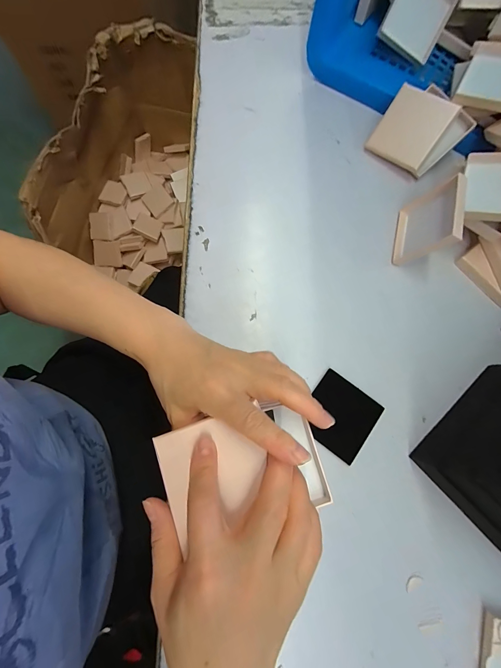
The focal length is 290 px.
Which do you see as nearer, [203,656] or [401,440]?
[203,656]

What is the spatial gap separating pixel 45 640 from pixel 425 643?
0.312 metres

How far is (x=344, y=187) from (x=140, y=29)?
801 millimetres

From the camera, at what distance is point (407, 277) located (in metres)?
0.384

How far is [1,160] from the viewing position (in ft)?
4.673

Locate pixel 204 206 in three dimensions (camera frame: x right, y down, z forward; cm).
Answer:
(-5.8, -16.0, 36.4)

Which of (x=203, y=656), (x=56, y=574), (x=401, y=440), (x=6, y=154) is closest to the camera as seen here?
(x=203, y=656)

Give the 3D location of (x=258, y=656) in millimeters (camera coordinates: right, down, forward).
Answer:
(4, 174, 156)

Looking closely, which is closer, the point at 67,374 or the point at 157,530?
the point at 157,530

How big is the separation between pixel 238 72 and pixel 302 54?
0.100 metres

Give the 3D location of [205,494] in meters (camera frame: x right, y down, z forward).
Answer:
(-0.026, 0.092, 0.166)

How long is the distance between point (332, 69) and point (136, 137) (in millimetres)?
873

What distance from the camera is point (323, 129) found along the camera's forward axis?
39.4 cm

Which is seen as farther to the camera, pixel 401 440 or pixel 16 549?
pixel 401 440

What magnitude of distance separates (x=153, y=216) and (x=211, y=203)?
685 mm

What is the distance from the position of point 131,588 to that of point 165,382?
0.556 meters

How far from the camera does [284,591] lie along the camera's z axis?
161 mm

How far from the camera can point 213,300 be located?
34.7 centimetres

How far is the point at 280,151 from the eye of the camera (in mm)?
389

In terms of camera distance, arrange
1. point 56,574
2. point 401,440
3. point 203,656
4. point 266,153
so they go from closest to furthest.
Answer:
point 203,656, point 56,574, point 401,440, point 266,153

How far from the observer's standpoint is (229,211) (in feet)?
1.205

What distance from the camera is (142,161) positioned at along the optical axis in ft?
3.466

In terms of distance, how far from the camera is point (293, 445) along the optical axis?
0.172m
